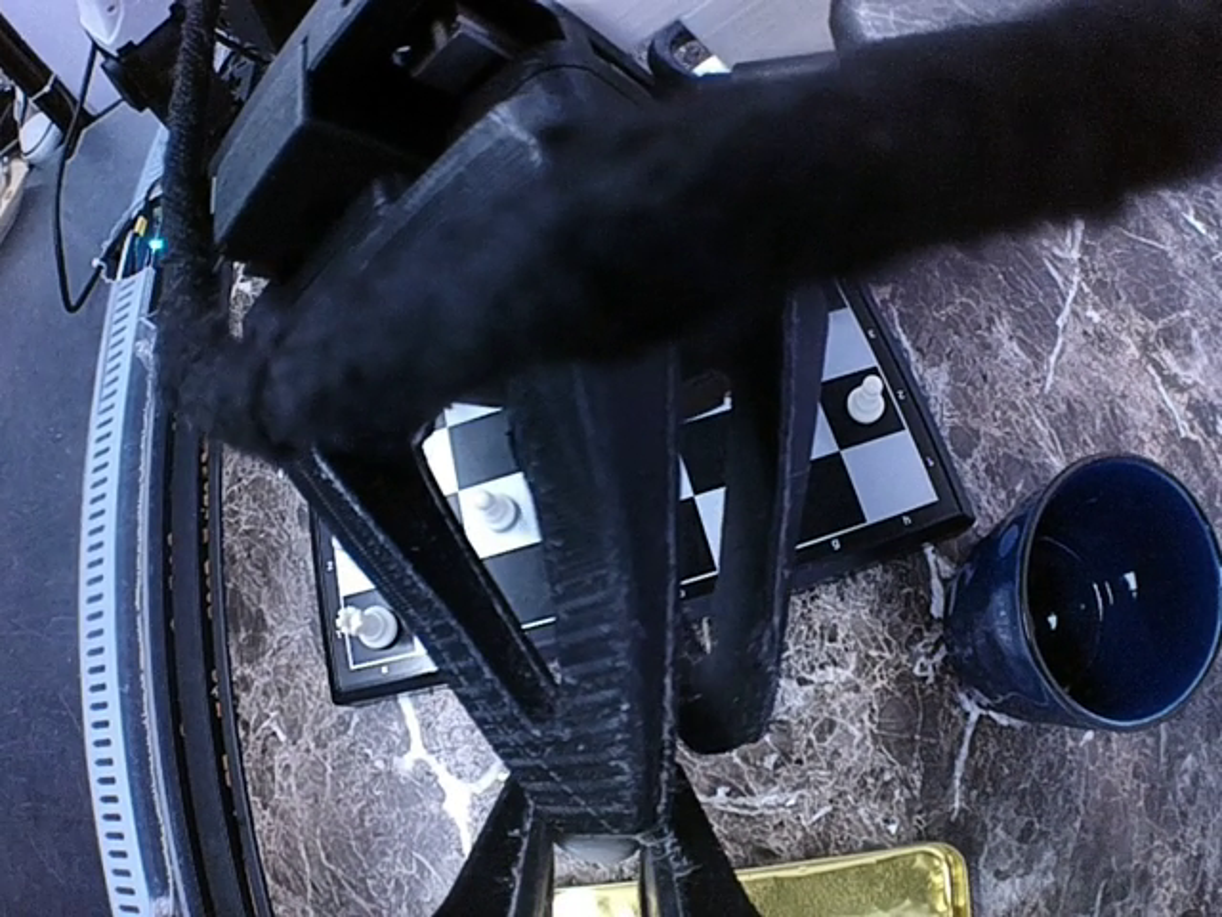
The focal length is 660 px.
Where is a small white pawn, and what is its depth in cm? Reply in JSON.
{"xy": [499, 511], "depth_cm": 26.4}
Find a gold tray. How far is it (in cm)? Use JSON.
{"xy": [919, 879], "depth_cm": 20.1}
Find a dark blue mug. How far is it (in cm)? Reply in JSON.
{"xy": [1083, 612], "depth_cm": 21.5}
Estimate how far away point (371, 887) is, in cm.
23.7
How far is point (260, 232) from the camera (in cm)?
7.4
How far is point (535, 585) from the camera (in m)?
0.26
